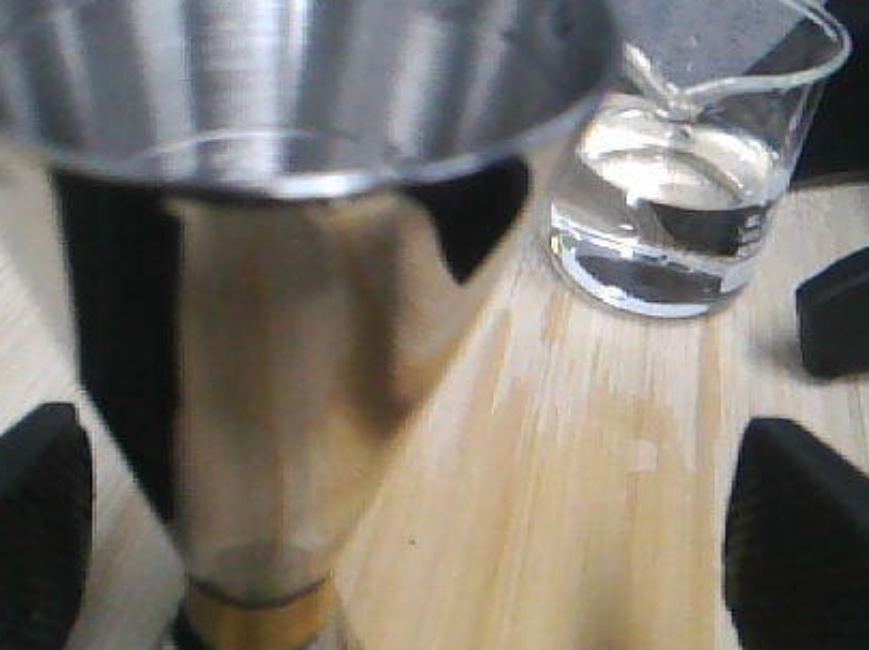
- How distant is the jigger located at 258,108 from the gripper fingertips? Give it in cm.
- 4.8cm
